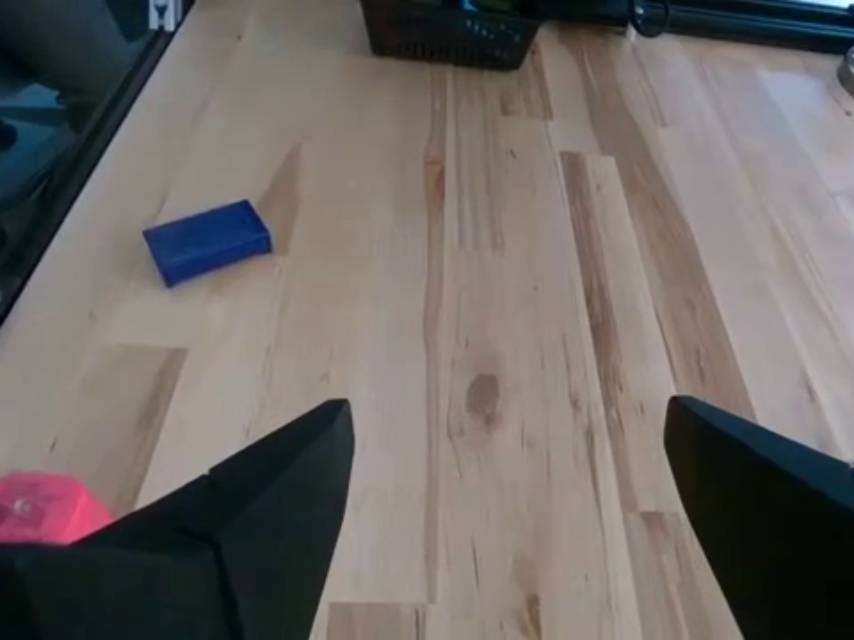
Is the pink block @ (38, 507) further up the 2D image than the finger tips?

No.

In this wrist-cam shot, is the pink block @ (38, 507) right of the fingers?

no

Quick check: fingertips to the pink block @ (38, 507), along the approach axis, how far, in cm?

It's 7 cm.

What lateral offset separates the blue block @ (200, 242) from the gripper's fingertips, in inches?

Approximately 6 in left.

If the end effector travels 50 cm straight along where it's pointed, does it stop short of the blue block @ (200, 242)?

no

